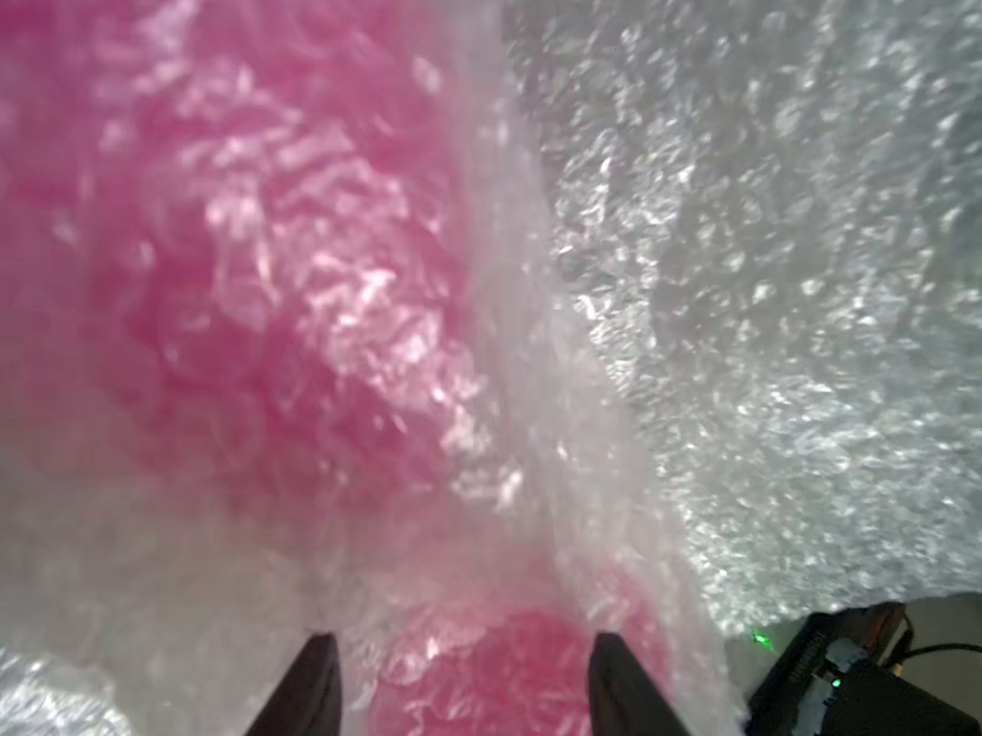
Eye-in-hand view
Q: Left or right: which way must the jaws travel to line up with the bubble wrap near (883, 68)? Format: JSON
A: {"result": "right"}
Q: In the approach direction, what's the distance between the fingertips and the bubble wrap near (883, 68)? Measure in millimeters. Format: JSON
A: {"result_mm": 46}
